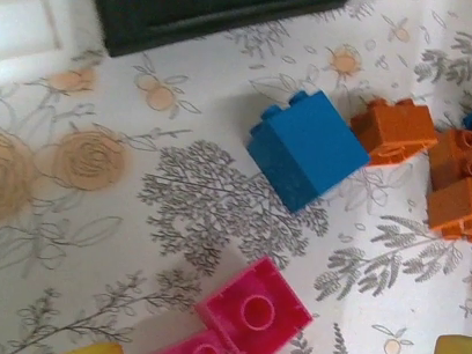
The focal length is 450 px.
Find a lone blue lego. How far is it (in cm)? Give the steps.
Location: (304, 148)
Opposite edges: (275, 105), (332, 188)
Span in pixels = √((332 − 275)² + (188 − 105)²) = 101 px
Actual span ≈ 4.4 cm
Distance from the camera = focal length × actual span ÷ span in pixels = 450 × 4.4 ÷ 101 = 19.6 cm
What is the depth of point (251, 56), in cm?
22.8
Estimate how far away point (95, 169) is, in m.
0.186
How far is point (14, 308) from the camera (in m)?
0.163
